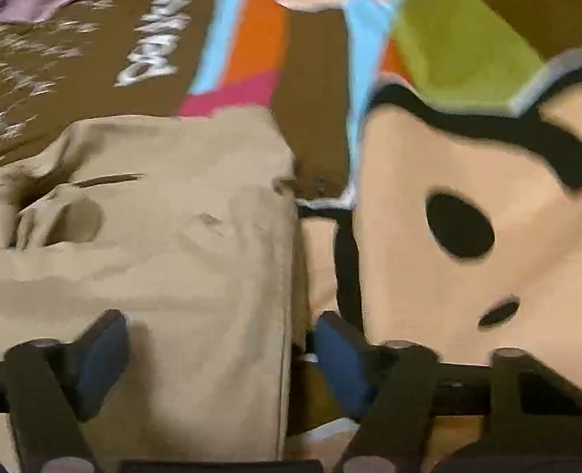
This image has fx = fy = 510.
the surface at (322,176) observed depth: 30 cm
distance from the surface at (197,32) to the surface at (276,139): 31 cm
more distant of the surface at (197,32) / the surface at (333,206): The surface at (197,32)
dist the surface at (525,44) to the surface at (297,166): 16 cm
